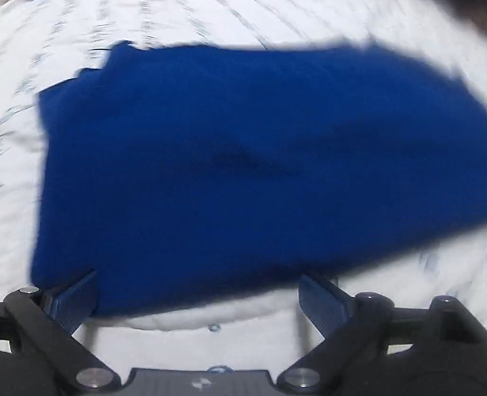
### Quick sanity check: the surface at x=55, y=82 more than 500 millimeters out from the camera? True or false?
False

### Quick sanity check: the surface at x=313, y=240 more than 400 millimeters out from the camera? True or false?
False

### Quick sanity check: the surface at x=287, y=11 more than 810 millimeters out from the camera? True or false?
False

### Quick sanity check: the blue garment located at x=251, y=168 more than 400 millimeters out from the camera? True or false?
False

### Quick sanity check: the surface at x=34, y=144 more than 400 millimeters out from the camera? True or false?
False

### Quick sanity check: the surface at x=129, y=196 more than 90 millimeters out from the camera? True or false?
True

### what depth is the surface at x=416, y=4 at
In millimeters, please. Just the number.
761

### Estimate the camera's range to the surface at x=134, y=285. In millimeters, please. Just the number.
153

